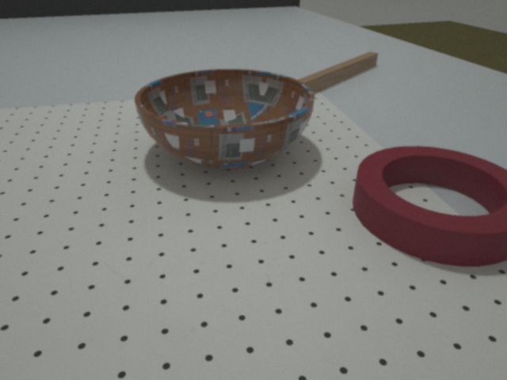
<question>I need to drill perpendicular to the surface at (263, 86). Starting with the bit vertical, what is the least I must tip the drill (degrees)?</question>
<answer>around 76 degrees</answer>
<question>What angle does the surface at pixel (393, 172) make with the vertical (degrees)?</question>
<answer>around 0 degrees</answer>
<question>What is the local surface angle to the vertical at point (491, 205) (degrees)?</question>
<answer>around 0 degrees</answer>
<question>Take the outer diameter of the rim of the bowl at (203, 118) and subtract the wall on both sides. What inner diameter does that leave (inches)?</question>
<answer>around 5.4 in</answer>
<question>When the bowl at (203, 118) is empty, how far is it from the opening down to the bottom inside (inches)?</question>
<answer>around 1.9 in</answer>
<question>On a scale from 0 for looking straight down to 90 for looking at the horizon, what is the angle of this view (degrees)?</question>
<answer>around 58 degrees</answer>
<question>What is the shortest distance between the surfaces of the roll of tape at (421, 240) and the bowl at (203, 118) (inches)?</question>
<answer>around 2.0 in</answer>
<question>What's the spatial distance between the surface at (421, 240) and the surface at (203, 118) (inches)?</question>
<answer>around 9.2 in</answer>
